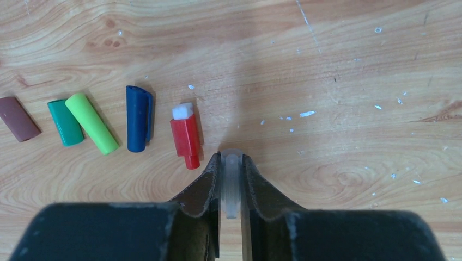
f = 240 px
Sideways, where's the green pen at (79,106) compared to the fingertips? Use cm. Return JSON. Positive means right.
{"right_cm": -9.5}

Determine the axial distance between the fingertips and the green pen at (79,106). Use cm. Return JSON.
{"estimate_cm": 2.3}

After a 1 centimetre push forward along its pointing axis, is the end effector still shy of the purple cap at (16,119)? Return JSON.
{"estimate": true}

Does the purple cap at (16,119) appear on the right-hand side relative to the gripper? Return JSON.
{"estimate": false}

